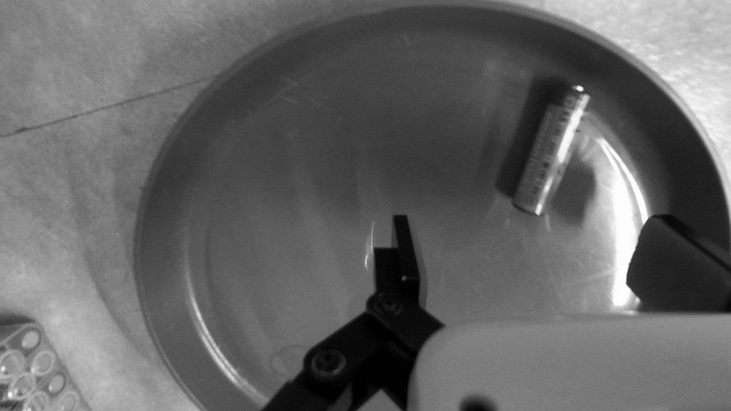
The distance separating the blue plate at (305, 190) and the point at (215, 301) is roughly 78 millimeters.
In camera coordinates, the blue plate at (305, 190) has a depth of 178 millimeters.
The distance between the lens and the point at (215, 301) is 204 millimeters.
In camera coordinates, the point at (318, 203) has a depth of 180 millimeters.
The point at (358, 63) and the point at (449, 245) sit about 88 millimeters from each other.
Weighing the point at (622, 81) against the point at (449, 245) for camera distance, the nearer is the point at (622, 81).
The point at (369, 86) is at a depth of 158 millimeters.
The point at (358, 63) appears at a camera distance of 155 millimeters.
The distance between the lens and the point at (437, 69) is 154 millimeters.
